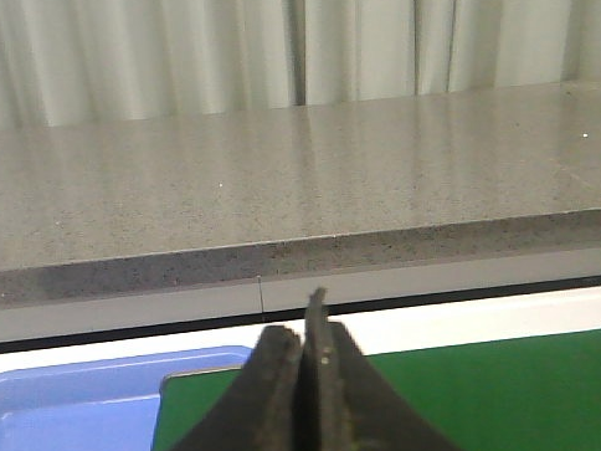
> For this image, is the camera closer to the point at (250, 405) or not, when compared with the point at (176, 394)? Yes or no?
Yes.
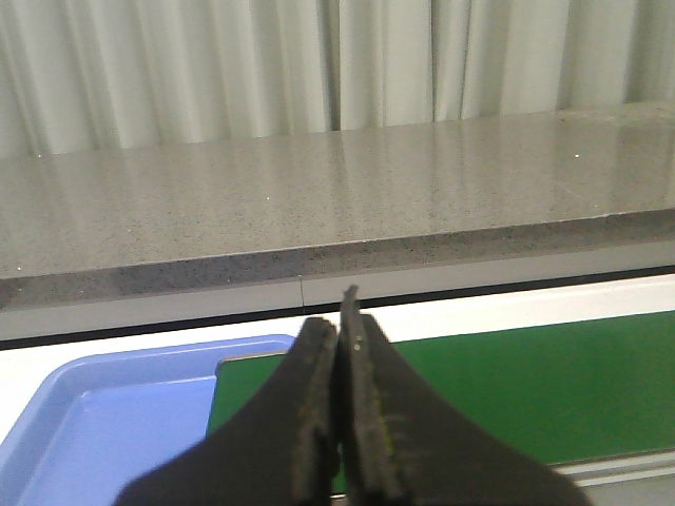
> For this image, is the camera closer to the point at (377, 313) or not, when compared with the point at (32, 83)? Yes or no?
Yes.
